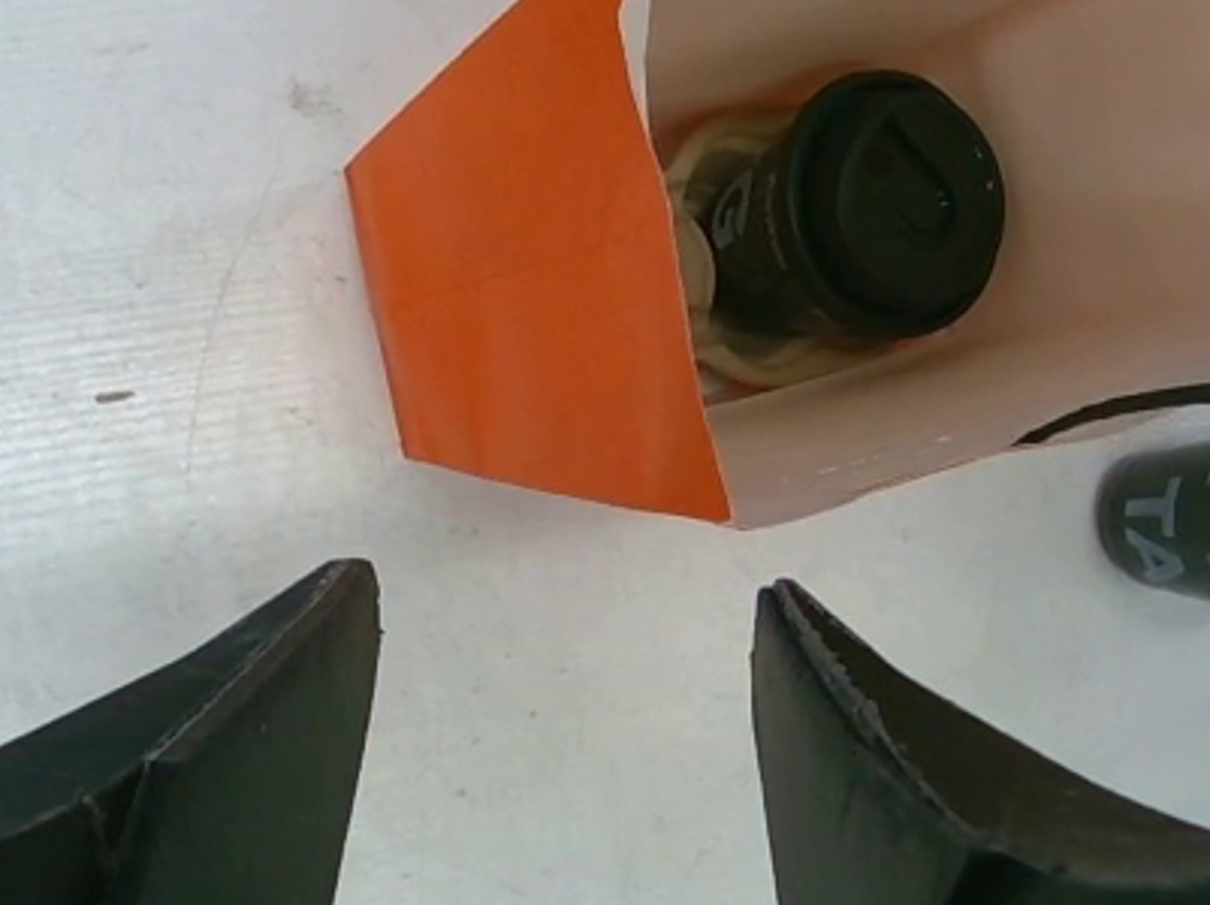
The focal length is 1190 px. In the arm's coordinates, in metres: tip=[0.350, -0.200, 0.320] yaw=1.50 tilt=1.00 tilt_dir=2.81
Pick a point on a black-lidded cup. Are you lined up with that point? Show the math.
Black-lidded cup: at (864, 221)
Spot straight below the gripper: (291, 554)
Error right in the image ≈ 0.161 m
Error up in the image ≈ 0.109 m
Image right, in the arm's axes = (cos(yaw), sin(yaw)) = (cos(1.50), sin(1.50)) = (0.071, 0.997)
Image up, in the arm's axes = (-sin(yaw), cos(yaw)) = (-0.997, 0.071)
Move = error right × image right + error up × image up = 0.161 × (0.071, 0.997) + 0.109 × (-0.997, 0.071) = (-0.097, 0.168) m
Target = tip + move = (0.350, -0.200) + (-0.097, 0.168) = (0.253, -0.032) m
Length of the move = √((-0.097)² + 0.168²) = 0.194 m
Lined up (within 0.02 m)? 0.194 ≥ 0.02, so no
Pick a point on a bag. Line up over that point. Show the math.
Bag: at (532, 282)
Spot straight below the gripper: (291, 554)
Error right in the image ≈ 0.031 m
Error up in the image ≈ 0.065 m
Image right, in the arm's axes = (cos(yaw), sin(yaw)) = (cos(1.50), sin(1.50)) = (0.071, 0.997)
Image up, in the arm's axes = (-sin(yaw), cos(yaw)) = (-0.997, 0.071)
Move = error right × image right + error up × image up = 0.031 × (0.071, 0.997) + 0.065 × (-0.997, 0.071) = (-0.063, 0.036) m
Target = tip + move = (0.350, -0.200) + (-0.063, 0.036) = (0.287, -0.164) m
Length of the move = √((-0.063)² + 0.036²) = 0.073 m
Lined up before moving (within 0.02 m)? 0.073 ≥ 0.02, so no
